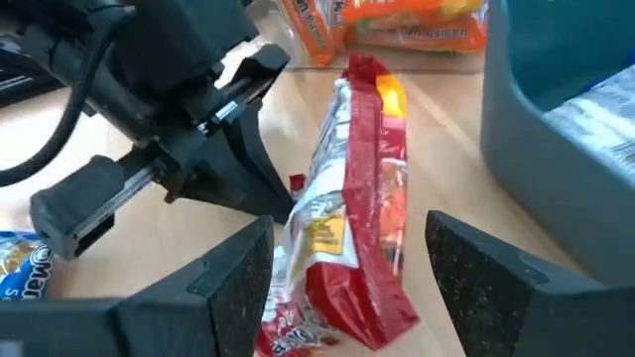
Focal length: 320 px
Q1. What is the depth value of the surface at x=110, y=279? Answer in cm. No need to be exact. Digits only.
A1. 21

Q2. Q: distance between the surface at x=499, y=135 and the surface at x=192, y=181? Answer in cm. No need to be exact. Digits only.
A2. 17

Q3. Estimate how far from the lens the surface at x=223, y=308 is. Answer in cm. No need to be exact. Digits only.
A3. 6

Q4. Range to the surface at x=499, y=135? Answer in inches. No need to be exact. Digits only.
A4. 7

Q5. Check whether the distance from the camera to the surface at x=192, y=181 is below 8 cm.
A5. No.

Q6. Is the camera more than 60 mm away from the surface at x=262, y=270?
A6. Yes.

